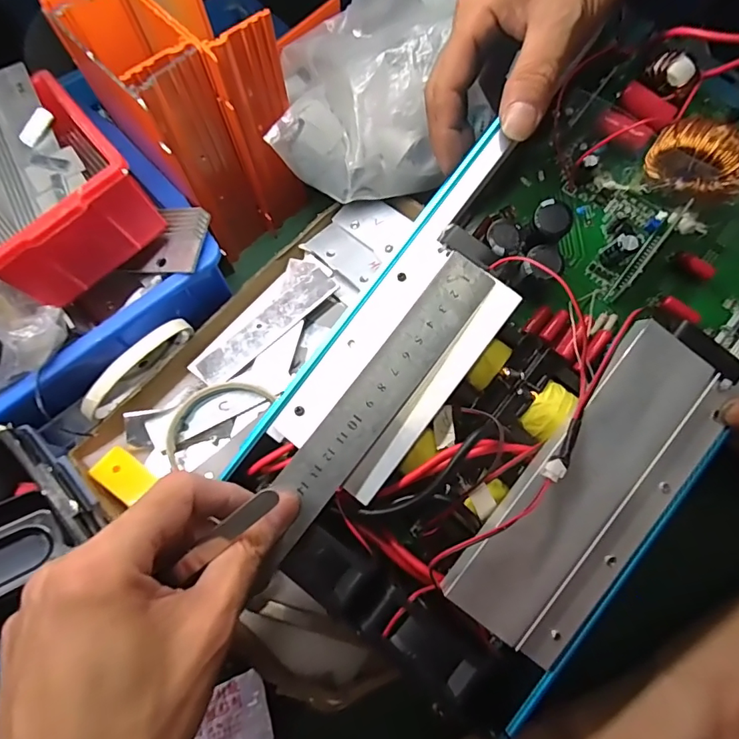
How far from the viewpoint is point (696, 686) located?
0.251m

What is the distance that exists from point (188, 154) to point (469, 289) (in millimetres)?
204

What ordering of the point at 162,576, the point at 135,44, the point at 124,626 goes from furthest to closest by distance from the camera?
the point at 135,44
the point at 162,576
the point at 124,626

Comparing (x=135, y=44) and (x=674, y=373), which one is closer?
(x=674, y=373)

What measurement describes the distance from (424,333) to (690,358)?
0.422ft

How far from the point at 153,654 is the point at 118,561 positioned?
33 millimetres

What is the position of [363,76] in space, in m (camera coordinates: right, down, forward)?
(-0.004, -0.204, 0.317)

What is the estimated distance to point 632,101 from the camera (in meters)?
0.267

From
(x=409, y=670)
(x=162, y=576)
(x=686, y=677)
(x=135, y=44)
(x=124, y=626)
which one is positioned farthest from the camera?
(x=135, y=44)

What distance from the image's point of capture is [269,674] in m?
0.260

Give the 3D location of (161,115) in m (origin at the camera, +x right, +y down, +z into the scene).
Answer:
(-0.119, -0.146, 0.262)

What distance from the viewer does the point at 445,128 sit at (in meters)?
0.279

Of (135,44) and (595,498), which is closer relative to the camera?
(595,498)

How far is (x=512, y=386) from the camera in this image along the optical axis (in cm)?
24.7

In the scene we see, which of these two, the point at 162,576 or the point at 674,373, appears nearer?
the point at 162,576

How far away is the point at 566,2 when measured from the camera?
222 millimetres

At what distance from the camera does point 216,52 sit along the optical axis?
25.6 centimetres

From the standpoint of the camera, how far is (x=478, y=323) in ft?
0.763

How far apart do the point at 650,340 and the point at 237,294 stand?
270 mm

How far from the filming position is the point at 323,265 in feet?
1.222

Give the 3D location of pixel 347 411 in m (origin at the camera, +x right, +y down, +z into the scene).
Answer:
(-0.011, 0.020, 0.227)

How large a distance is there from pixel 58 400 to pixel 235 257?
0.168 meters

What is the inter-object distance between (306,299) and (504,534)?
0.711 feet
